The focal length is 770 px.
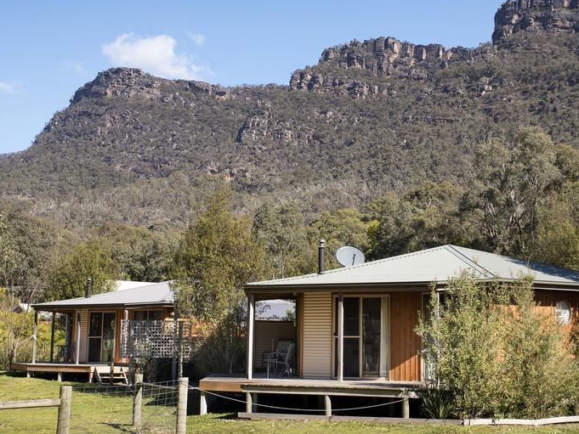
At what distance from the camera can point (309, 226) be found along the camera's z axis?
2585 inches

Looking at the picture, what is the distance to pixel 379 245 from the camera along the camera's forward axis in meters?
53.6

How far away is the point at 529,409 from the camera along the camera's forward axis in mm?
13792

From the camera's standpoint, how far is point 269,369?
21238mm

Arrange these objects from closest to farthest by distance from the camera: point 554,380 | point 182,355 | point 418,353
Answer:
point 554,380 → point 418,353 → point 182,355

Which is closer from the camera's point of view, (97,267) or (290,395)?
(290,395)

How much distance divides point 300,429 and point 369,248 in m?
44.2

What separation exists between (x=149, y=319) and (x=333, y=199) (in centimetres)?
5165

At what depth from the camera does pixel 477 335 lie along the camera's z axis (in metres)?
13.7

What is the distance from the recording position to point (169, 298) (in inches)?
990

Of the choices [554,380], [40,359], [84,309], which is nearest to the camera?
[554,380]

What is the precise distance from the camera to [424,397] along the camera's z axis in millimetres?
14599

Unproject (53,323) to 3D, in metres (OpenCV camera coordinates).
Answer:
(-8.72, 3.94, 29.44)

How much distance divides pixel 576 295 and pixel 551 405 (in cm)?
376

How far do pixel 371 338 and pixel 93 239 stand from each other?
28486 millimetres

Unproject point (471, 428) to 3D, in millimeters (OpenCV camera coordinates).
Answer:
(3127, 3638, 13155)

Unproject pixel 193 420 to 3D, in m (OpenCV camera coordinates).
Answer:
(-1.96, 4.19, 16.15)

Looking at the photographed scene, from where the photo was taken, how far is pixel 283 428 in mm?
14184

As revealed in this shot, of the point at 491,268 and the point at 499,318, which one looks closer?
the point at 499,318

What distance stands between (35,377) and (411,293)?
17.6 metres

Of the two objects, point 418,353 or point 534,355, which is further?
point 418,353

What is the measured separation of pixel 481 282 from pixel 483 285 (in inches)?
5.1

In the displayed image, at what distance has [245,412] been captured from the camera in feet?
54.1
